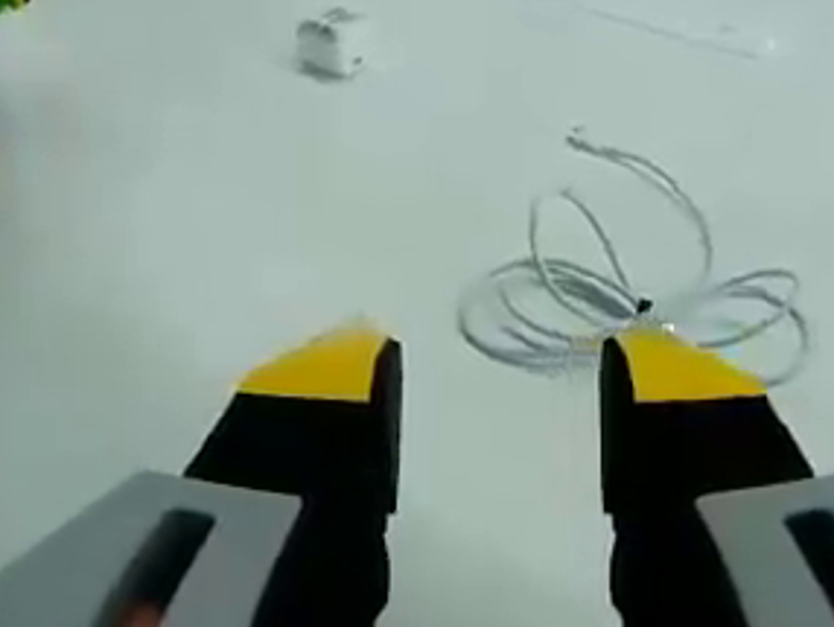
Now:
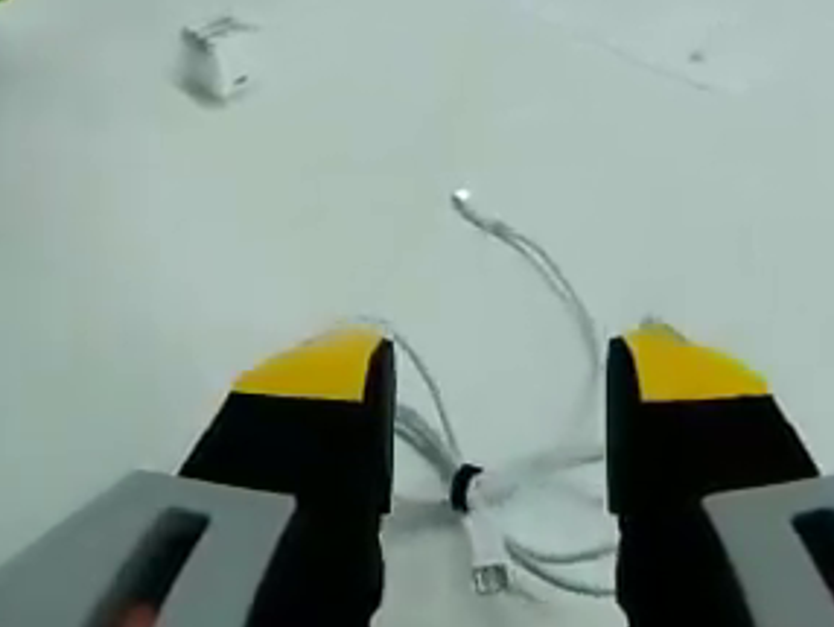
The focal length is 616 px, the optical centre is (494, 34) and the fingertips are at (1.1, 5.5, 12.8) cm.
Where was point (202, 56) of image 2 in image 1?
[324, 40]
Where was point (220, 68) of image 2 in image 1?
[341, 49]
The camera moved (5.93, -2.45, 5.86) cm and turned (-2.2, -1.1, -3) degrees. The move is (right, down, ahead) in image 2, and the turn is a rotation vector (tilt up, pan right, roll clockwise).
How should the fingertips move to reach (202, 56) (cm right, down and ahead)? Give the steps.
Match in image 1: (324, 40)
Lens distortion: too large to triangulate
Depth ≈ 32.0 cm
Right of the camera ≈ -16.5 cm
Down from the camera ≈ 1.3 cm
From the fingertips = (right, down, depth) − fingertips = (-16.5, 1.3, 32.0) − (1.1, 5.5, 12.8) = (-17.6, -4.2, 19.2) cm
If I closed now, would that point be between the fingertips? no
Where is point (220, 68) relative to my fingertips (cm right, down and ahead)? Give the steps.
Match in image 1: (341, 49)
Lens distortion: too large to triangulate
Depth ≈ 31.4 cm
Right of the camera ≈ -15.1 cm
Down from the camera ≈ 1.9 cm
From the fingertips = (right, down, depth) − fingertips = (-15.1, 1.9, 31.4) − (1.1, 5.5, 12.8) = (-16.2, -3.6, 18.6) cm
If I closed now, would that point be between the fingertips? no
